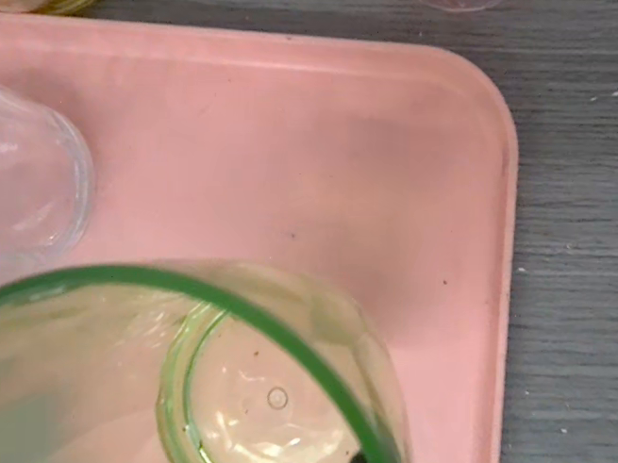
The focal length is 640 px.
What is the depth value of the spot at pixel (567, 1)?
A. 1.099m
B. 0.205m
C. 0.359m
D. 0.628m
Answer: B.
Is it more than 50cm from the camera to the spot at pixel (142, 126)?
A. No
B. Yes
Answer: A.
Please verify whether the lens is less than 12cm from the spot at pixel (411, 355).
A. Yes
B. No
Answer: B.
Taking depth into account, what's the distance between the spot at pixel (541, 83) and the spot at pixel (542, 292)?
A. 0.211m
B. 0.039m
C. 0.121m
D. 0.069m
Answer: D.
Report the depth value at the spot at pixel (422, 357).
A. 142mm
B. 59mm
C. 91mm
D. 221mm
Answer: D.
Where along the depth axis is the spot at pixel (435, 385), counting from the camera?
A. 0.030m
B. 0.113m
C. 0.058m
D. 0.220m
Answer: D.
